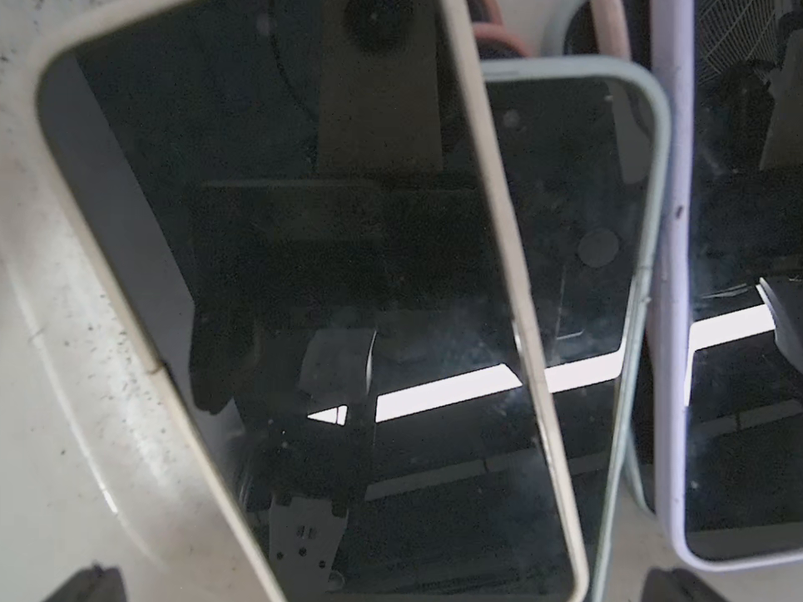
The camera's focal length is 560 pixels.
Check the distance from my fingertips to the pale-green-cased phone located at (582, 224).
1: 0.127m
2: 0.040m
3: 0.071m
3: 0.071m

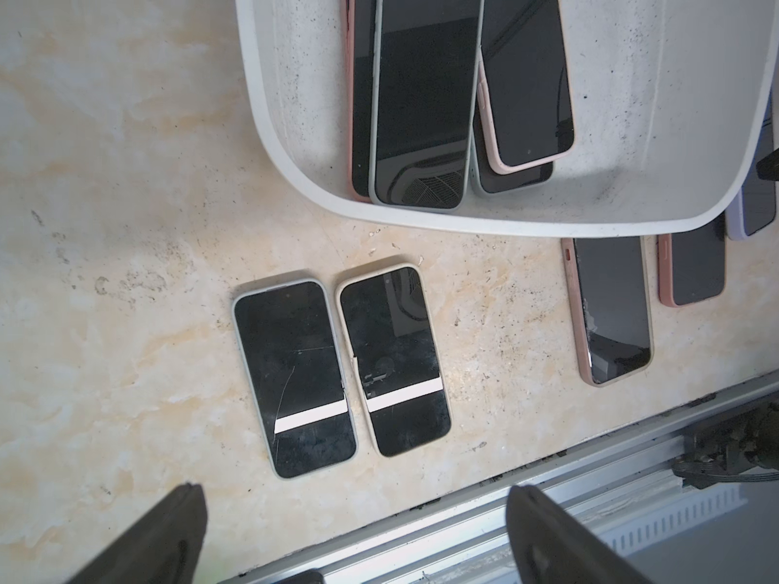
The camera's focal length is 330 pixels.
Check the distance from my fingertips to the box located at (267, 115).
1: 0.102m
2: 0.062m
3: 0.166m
3: 0.166m

